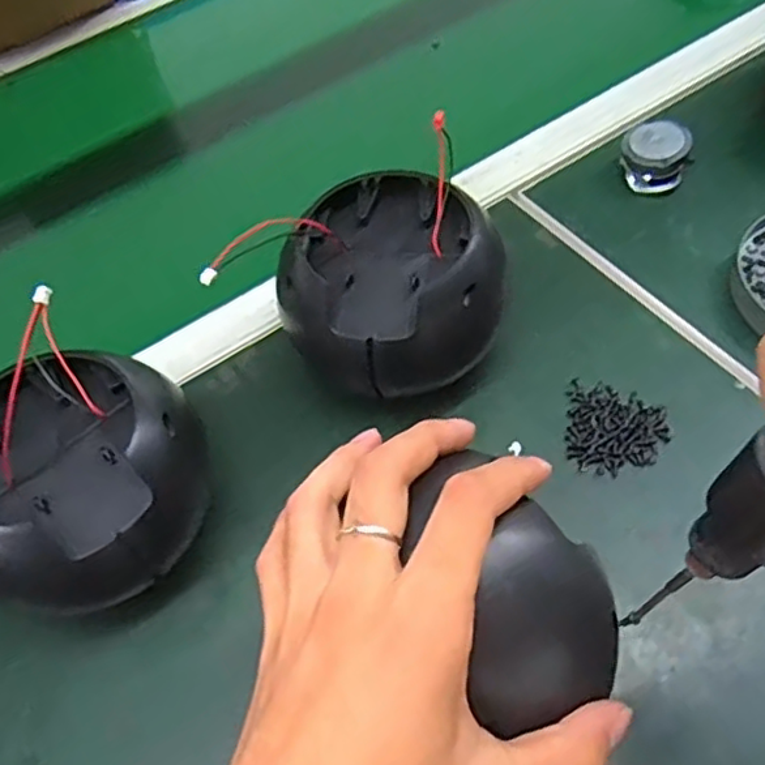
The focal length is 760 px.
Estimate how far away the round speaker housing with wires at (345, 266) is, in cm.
42.8
